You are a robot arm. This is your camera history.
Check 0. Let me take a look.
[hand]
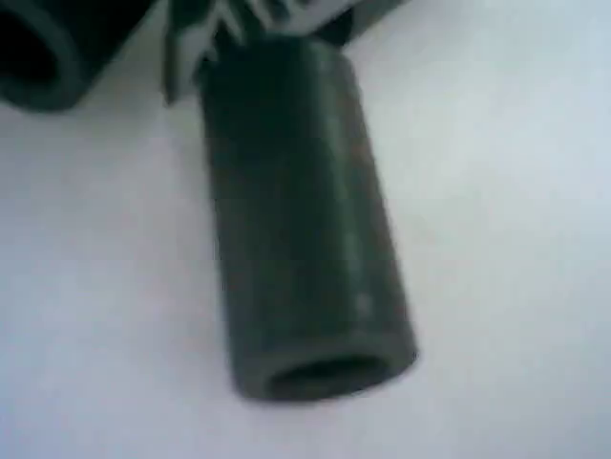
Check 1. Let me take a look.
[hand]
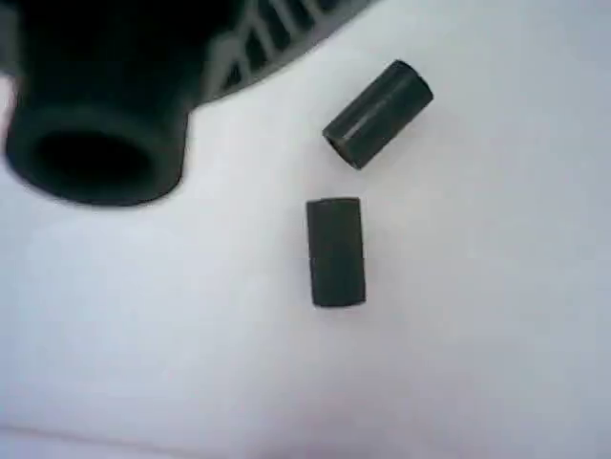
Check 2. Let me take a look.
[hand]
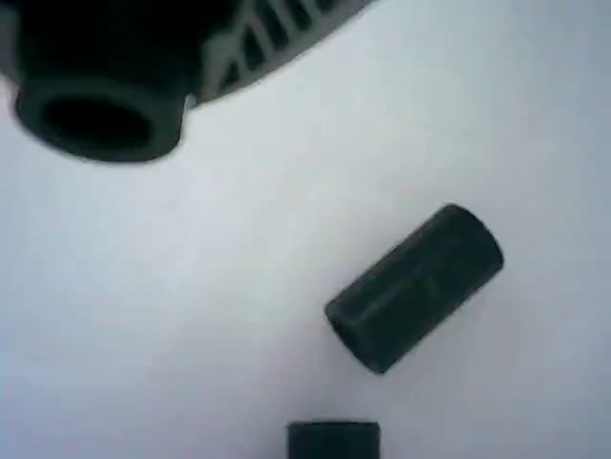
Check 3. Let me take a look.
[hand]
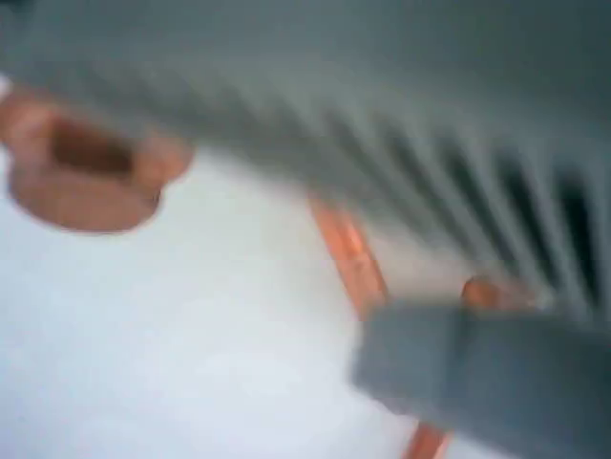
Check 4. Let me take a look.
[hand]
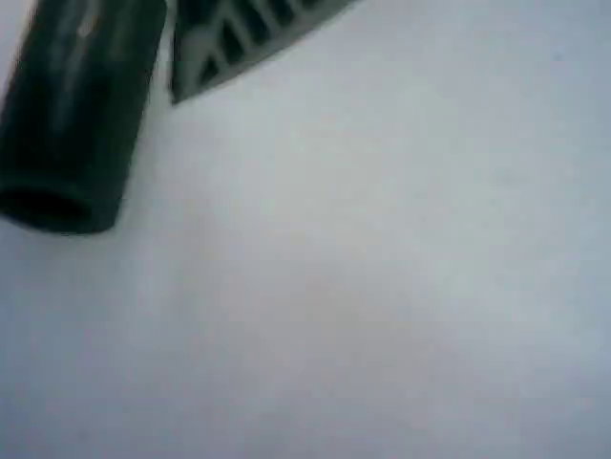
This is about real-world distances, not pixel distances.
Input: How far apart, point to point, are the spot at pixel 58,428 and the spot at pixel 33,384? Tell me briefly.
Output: I get 2.4 centimeters.
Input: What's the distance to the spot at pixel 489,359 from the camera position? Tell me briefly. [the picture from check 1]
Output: About 31.2 centimeters.
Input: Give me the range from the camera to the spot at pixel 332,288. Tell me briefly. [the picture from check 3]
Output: About 23.9 centimeters from the camera.
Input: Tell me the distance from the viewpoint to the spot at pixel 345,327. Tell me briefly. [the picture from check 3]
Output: Depth: 22.5 centimeters.
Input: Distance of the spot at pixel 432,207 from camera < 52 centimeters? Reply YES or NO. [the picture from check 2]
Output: YES
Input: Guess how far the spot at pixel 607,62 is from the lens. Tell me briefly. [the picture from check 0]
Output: About 11.2 centimeters.
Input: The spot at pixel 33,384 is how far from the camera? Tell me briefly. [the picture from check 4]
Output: I'd estimate 18.9 centimeters.
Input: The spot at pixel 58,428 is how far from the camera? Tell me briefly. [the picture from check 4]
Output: Roughly 19.5 centimeters from the viewpoint.
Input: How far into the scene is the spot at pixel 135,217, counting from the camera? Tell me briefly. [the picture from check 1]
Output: About 32.4 centimeters.
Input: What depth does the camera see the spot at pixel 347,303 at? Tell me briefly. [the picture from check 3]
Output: I'd say 23.4 centimeters.
